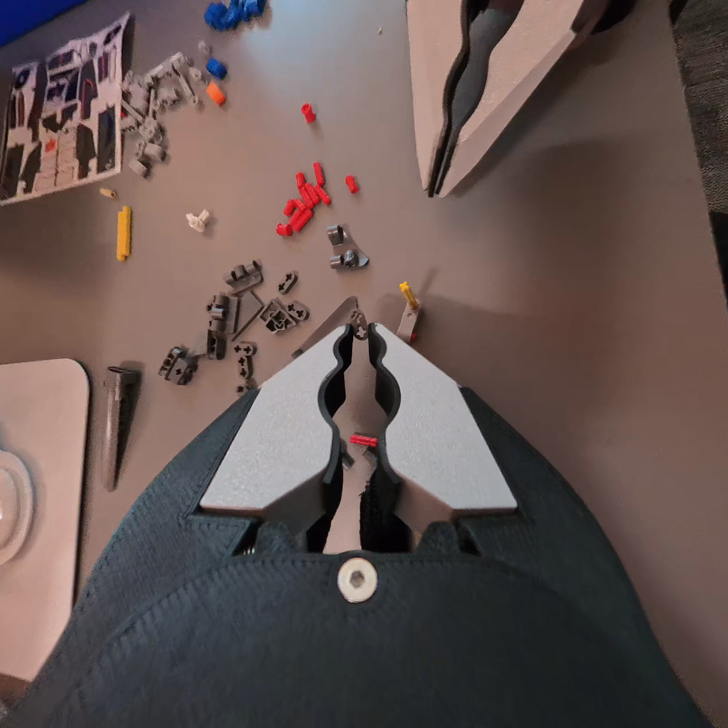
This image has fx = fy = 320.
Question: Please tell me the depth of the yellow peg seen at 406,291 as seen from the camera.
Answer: 146 mm.

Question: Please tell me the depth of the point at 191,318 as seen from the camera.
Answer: 221 mm.

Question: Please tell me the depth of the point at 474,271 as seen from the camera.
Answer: 172 mm.

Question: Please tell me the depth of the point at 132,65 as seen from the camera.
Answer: 267 mm.

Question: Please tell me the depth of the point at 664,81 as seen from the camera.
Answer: 156 mm.

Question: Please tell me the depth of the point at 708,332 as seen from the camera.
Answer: 142 mm.

